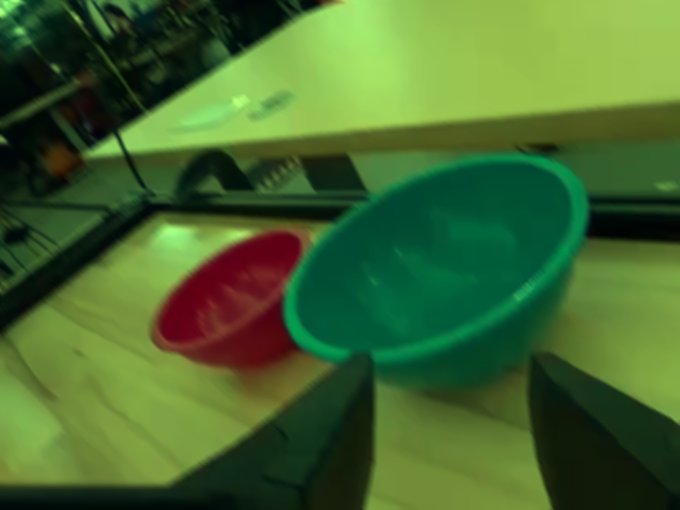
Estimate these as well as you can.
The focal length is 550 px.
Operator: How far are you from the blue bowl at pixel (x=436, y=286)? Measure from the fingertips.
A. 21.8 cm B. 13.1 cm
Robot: A
